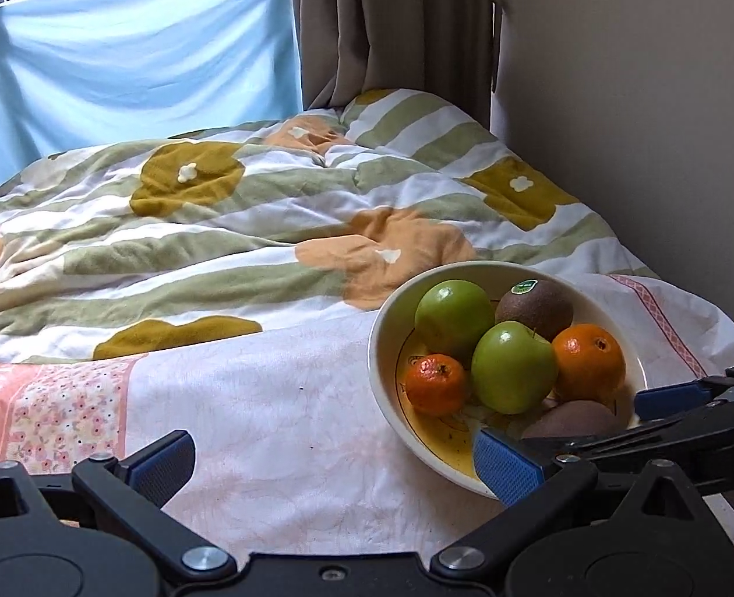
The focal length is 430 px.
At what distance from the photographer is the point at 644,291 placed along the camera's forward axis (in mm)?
364

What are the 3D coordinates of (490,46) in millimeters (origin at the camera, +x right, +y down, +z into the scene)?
(403, -802, 1177)

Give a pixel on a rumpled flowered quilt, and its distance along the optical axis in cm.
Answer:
(200, 232), 72.1 cm

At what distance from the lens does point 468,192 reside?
80.6 centimetres

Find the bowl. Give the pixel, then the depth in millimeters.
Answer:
[386,349], 286 millimeters

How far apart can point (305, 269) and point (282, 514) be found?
0.45m

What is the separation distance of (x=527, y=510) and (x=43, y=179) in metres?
1.29

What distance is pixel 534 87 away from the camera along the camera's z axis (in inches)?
43.53

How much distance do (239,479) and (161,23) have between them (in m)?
1.39

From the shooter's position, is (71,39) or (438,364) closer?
(438,364)

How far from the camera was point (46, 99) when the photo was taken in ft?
3.37

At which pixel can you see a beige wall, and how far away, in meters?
(660, 105), 0.724 meters

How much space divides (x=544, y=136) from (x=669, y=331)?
96.8 centimetres

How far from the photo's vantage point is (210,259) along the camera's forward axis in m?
0.69

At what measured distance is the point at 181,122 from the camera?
1.25 m

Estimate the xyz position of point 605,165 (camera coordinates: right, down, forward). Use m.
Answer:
(0.604, -0.343, 0.944)

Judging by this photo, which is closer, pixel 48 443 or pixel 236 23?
pixel 48 443

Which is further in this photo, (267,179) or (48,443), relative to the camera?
(267,179)

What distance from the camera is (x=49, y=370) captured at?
0.32 m

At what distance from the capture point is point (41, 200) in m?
0.86
